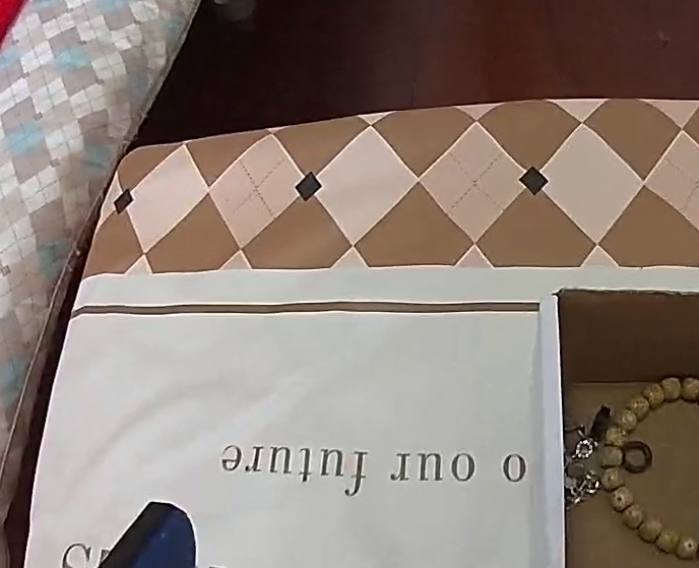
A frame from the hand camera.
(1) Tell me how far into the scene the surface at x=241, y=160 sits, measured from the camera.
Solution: About 0.359 meters.
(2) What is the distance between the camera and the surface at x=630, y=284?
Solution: About 0.270 meters.
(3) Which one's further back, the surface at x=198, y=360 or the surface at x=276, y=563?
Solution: The surface at x=198, y=360.
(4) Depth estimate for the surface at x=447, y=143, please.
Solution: About 0.336 meters.
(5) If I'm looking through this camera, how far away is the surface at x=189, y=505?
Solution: About 0.258 meters.
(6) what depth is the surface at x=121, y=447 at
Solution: About 0.280 meters.
